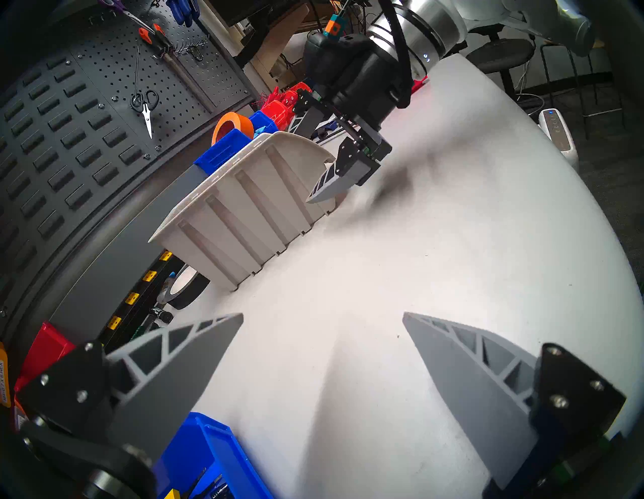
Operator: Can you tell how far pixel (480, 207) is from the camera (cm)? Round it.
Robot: That's 19 centimetres.
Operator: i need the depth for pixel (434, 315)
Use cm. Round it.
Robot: I'd say 16 centimetres.
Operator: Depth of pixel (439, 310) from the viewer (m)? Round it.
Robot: The camera is 0.16 metres from pixel (439, 310).
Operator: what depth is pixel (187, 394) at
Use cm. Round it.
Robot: Close to 7 centimetres.
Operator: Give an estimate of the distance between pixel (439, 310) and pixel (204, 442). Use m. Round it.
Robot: Roughly 0.19 metres.
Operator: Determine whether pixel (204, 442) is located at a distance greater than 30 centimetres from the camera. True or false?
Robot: false
